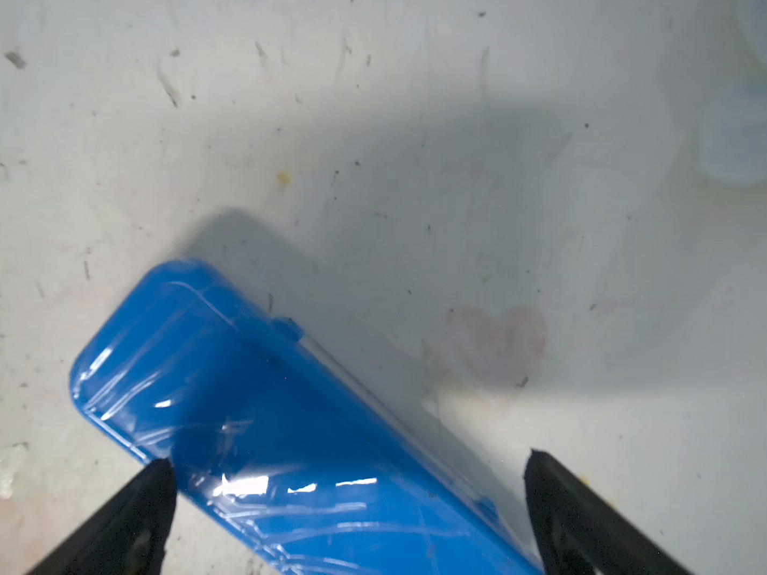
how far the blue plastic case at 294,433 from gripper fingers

0.6 in

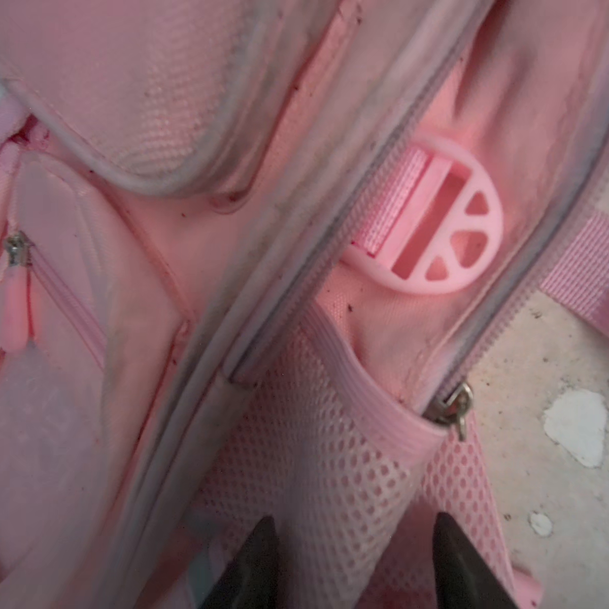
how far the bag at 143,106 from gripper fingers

4.8 in

